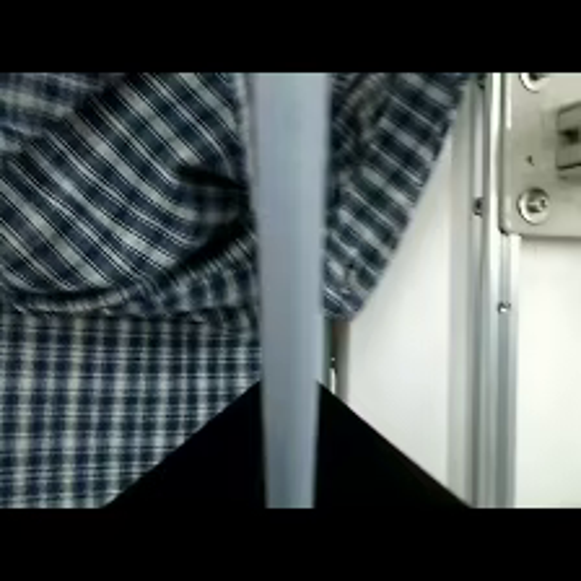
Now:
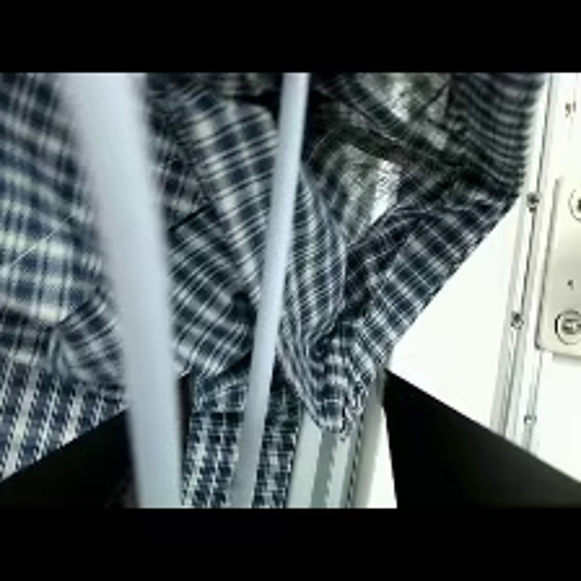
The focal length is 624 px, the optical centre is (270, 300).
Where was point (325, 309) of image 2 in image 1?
moved
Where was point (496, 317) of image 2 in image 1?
[455, 207]
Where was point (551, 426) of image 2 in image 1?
[527, 311]
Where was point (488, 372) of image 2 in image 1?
[454, 264]
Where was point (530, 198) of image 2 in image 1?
[477, 76]
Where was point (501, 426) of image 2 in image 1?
[475, 318]
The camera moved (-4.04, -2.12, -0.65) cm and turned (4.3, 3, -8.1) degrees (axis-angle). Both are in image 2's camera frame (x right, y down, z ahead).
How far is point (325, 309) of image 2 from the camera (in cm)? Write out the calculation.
Same point in image 1: it moved, so can't triangulate
Depth by eye ≈ 25.5 cm
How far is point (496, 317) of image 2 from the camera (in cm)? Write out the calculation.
Same point in image 1: (455, 207)
Lens distortion: small
With the camera's turn undone = (455, 207) rotated by (-4.3, -3, 8.1) degrees = (427, 279)
Shift in x = 427 - 496 = -69 px
Pixels from centre = 427 - 270 = 157 px
Depth = (focal length · move right - pixels from centre · move ahead) / shift = (624 · (-4.04) - 157 · (-0.65)) / (-69) = (-2520.96 - (-102.05)) / (-69) = -2418.91 / (-69) = 35.1 cm
